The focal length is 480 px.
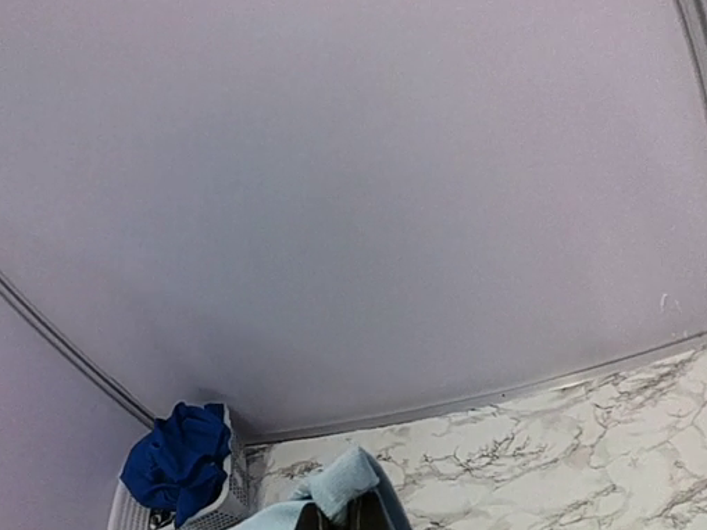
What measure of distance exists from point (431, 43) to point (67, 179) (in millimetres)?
553

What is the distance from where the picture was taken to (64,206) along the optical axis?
26.27 inches

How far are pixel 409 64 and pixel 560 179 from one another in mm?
205

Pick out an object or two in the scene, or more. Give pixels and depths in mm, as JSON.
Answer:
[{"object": "basket", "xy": [203, 516], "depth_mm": 714}]

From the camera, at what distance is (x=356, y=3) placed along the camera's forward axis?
414 millimetres

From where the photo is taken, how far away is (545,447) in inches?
23.55

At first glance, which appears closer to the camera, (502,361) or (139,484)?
(502,361)

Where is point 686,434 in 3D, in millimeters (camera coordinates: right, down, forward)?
(427, 209, 480)

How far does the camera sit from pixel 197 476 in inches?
28.31

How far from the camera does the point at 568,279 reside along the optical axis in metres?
0.567

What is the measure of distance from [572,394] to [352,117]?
493mm

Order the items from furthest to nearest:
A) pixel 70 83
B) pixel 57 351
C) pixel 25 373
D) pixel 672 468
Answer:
pixel 57 351 > pixel 25 373 > pixel 70 83 > pixel 672 468

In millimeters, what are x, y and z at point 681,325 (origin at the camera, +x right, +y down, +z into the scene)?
(468, 81, 569)

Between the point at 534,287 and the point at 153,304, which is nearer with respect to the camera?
the point at 534,287

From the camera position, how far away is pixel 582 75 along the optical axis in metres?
0.413

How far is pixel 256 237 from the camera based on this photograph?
63.0 centimetres

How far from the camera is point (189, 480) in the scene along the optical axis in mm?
710

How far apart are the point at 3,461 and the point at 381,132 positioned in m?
0.927
